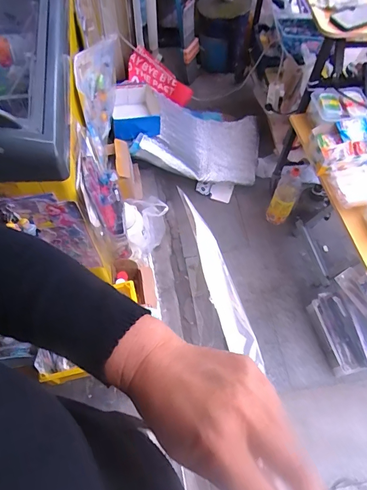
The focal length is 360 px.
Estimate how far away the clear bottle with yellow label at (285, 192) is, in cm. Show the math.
Endpoints: (297, 166), (272, 223)
Actual span ≈ 25.7 cm
Span in pixels = √((297 − 272)² + (223 − 166)²) = 62 px
Depth = focal length × actual span / span in pixels = 360 × 25.7 / 62 = 149.2 cm
